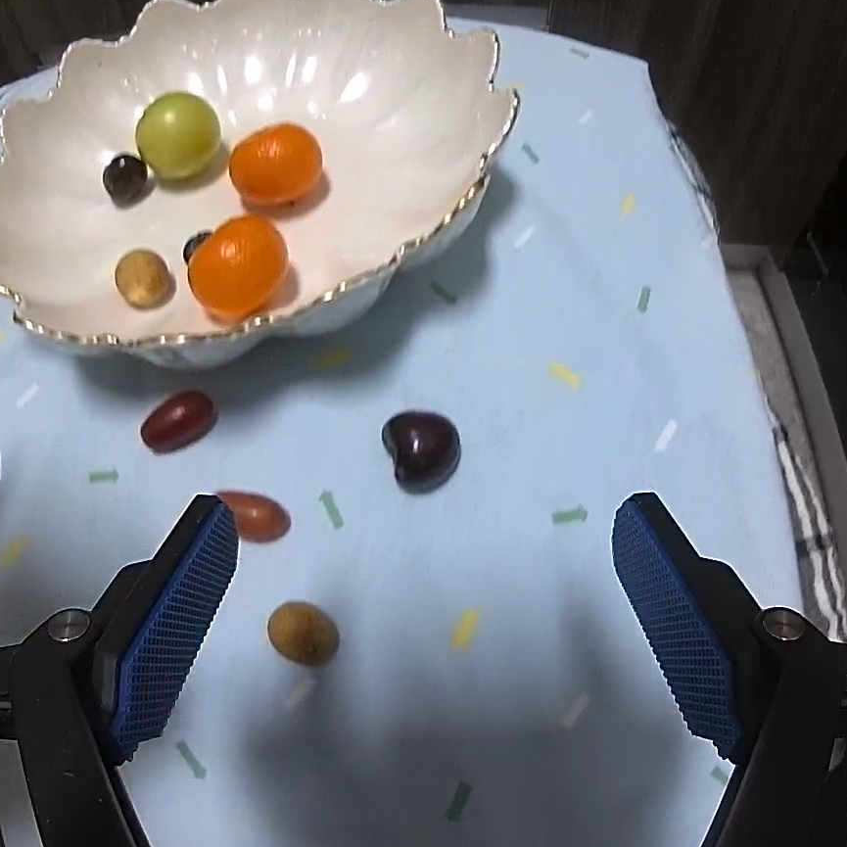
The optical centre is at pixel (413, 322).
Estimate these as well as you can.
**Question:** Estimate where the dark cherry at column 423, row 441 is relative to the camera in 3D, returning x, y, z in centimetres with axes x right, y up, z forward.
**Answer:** (0.0, -3.7, 21.8)

